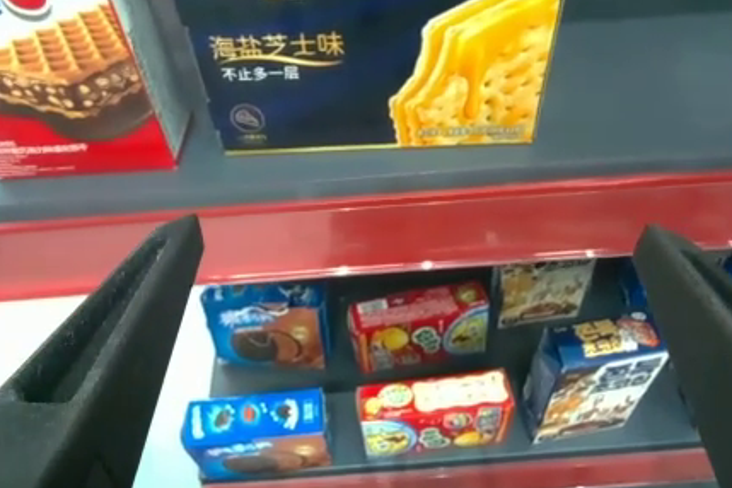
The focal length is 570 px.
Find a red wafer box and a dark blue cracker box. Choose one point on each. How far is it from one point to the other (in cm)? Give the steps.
Red wafer box: at (31, 57), depth ≈ 24.2 cm
Dark blue cracker box: at (372, 46), depth ≈ 24.1 cm
Difference across the image ≈ 14.7 cm
Depth difference = 24.2 − 24.1 = 0.1 cm
Straight-line distance = √(difference across the image² + depth difference²) = √(14.7² + 0.1²) = 14.7 cm
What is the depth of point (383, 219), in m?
0.28
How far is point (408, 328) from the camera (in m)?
0.60
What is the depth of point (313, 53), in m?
0.24
